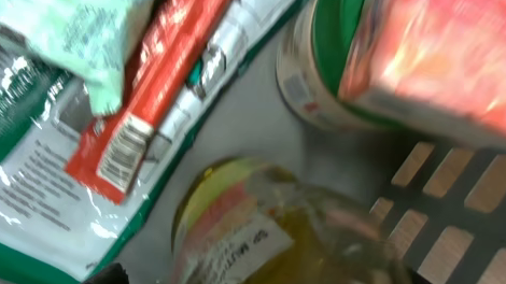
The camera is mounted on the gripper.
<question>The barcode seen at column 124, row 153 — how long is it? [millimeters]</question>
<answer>32 millimetres</answer>
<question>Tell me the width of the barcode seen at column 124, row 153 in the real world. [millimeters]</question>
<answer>15 millimetres</answer>
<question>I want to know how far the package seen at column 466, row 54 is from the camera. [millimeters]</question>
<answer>82 millimetres</answer>
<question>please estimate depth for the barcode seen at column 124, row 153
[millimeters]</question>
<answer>156 millimetres</answer>
